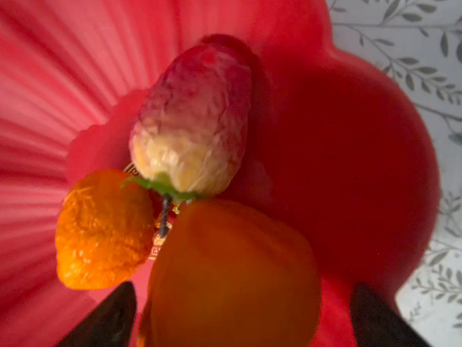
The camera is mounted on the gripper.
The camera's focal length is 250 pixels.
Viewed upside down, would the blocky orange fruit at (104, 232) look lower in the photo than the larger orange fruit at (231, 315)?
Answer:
Yes
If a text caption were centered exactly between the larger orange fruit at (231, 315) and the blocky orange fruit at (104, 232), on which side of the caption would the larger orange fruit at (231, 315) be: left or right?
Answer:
Right
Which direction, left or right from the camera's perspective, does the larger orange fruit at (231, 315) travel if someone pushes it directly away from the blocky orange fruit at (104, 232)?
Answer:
Right
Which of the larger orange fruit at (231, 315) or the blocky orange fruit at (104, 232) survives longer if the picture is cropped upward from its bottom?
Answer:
The blocky orange fruit
